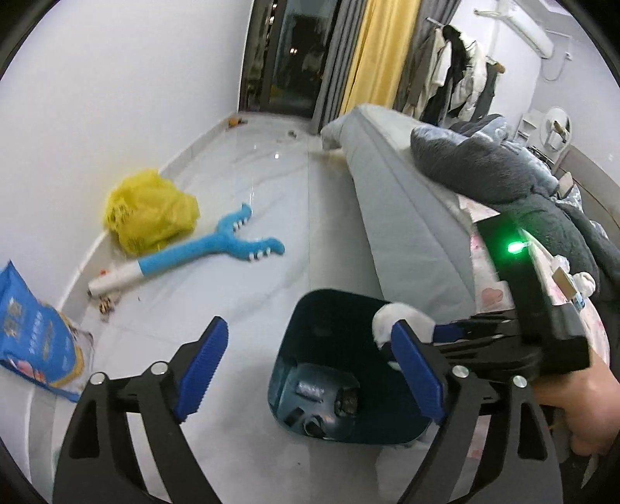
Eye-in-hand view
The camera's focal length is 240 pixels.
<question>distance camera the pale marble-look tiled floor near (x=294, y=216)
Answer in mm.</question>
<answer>950</answer>
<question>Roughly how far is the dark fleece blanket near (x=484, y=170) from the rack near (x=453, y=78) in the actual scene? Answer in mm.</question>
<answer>1762</answer>
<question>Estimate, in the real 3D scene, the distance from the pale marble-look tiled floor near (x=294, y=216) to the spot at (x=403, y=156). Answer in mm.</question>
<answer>528</answer>
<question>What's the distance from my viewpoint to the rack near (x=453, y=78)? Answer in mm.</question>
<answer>1199</answer>
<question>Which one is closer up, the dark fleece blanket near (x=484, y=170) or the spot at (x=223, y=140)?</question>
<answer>dark fleece blanket near (x=484, y=170)</answer>
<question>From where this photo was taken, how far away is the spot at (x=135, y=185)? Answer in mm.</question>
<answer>615</answer>
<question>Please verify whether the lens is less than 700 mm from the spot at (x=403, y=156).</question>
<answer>Yes.</answer>
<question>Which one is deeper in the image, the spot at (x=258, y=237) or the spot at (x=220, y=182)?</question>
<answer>spot at (x=220, y=182)</answer>
